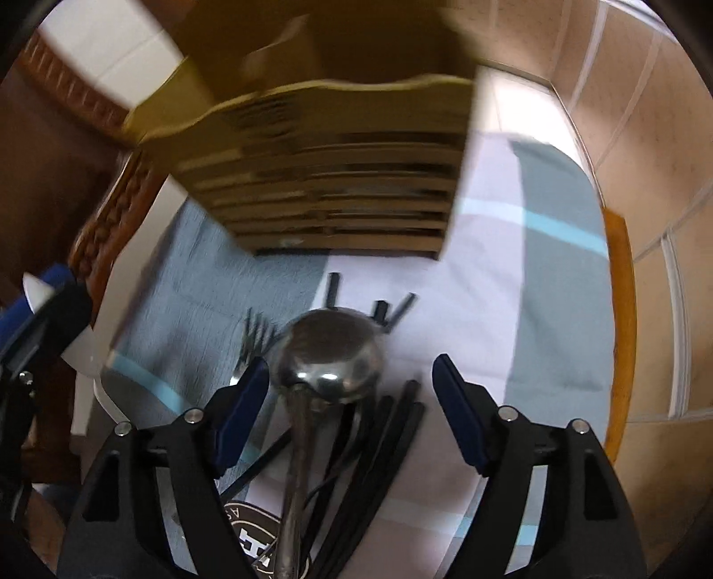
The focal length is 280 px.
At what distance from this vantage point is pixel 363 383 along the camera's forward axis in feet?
0.393

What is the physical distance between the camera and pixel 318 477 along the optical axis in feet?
0.452

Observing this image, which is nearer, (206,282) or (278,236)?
(278,236)

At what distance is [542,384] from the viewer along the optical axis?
136 mm

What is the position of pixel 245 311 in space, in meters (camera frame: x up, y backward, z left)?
(-0.016, -0.188, 0.078)

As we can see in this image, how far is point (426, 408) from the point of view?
0.147m

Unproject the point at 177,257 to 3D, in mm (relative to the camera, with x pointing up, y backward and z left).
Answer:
(28, -207, 156)

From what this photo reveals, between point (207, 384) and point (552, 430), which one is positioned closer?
point (552, 430)

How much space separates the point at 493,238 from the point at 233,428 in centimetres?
19.1

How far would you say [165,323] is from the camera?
18.9cm

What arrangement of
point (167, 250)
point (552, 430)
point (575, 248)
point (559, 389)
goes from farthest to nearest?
point (167, 250) > point (575, 248) > point (559, 389) > point (552, 430)

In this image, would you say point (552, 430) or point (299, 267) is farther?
point (299, 267)

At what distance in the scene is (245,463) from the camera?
0.147 meters

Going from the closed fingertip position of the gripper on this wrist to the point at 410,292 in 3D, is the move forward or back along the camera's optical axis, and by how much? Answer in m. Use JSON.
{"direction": "forward", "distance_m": 0.047}

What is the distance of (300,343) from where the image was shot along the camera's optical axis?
0.124 m

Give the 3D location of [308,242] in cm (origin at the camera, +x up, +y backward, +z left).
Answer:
(3.0, -17.4, 2.9)

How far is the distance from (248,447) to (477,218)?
0.228 metres

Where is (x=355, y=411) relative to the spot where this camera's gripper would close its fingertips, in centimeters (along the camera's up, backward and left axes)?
(-3.4, -1.8, 0.0)

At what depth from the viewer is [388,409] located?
0.147 m

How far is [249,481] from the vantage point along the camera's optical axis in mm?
139

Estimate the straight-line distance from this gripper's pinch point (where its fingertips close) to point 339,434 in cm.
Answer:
5.3

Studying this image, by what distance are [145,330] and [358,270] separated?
19.0 centimetres

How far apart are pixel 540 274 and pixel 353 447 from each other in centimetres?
16.7

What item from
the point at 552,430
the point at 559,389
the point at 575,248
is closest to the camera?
the point at 552,430

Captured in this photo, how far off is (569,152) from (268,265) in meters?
0.343

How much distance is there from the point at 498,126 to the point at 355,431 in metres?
0.314

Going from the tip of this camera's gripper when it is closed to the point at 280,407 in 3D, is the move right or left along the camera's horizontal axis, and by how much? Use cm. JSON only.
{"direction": "left", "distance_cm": 4.8}
